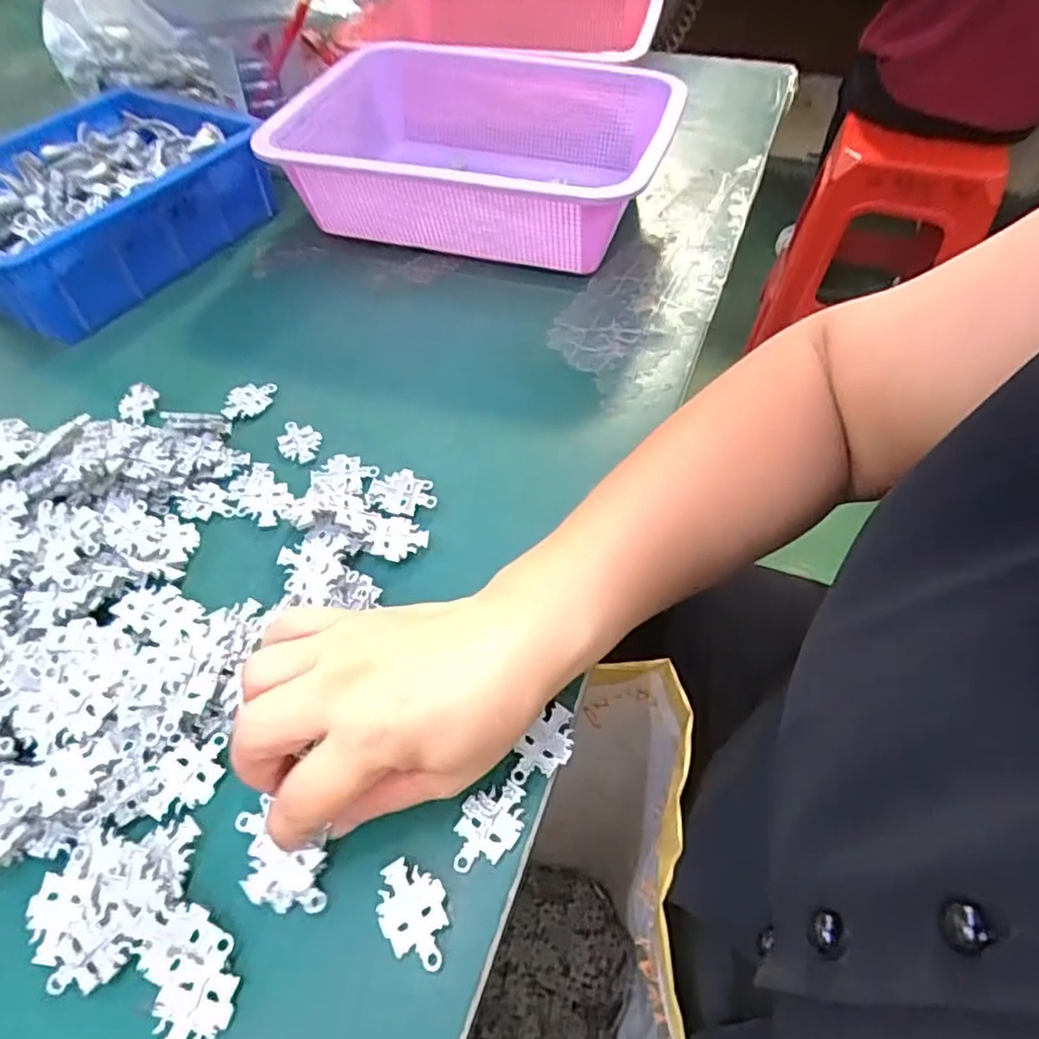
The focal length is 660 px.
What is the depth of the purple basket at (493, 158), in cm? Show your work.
Endpoints: (259, 126), (646, 187)
Physical size ≈ 32.6 cm
Size in the image = √((646 − 259)² + (187 − 126)²) = 392 px
Depth = focal length × physical size ÷ size in the image = 660 × 32.6 ÷ 392 = 54.9 cm
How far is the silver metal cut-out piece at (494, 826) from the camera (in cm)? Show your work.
Endpoints: (518, 781), (456, 872)
Physical size ≈ 4.4 cm
Size in the image = √((518 − 456)² + (872 − 781)²) = 110 px
Depth = focal length × physical size ÷ size in the image = 660 × 4.4 ÷ 110 = 26.4 cm
